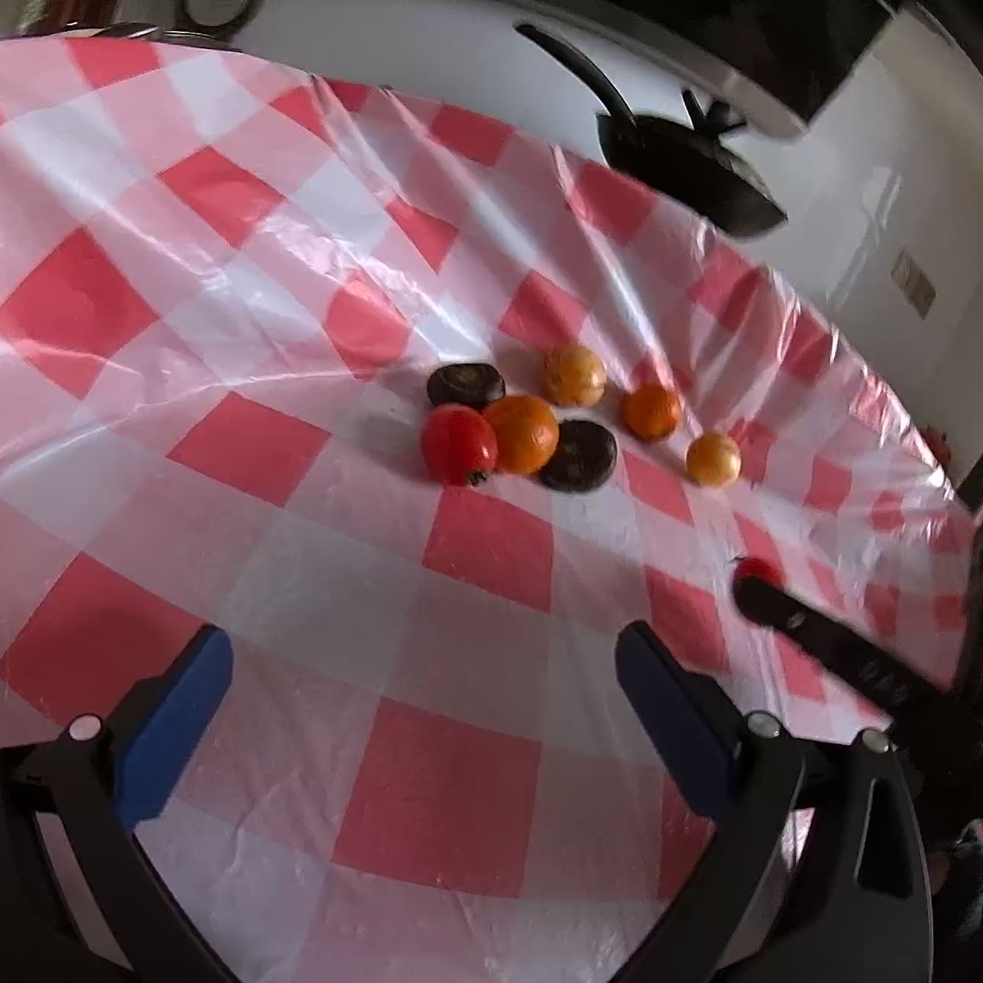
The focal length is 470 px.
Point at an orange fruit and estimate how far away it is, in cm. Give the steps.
Location: (525, 428)
Edge pixels: (514, 395), (534, 472)
Span in pixels = sqrt((534 - 514)**2 + (472 - 395)**2) = 80 px
True span ~ 3.9 cm
Depth = focal length * true span / span in pixels = 470 * 3.9 / 80 = 22.9 cm
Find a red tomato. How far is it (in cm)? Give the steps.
Location: (458, 441)
Edge pixels: (458, 404), (458, 485)
Span in pixels = 485 - 404 = 81 px
True span ~ 3.6 cm
Depth = focal length * true span / span in pixels = 470 * 3.6 / 81 = 20.9 cm
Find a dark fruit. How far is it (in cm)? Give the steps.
Location: (471, 383)
Edge pixels: (426, 386), (504, 386)
Span in pixels = 504 - 426 = 78 px
True span ~ 4.3 cm
Depth = focal length * true span / span in pixels = 470 * 4.3 / 78 = 25.9 cm
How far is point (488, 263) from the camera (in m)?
0.31
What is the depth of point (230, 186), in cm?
17.5
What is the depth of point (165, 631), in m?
0.12
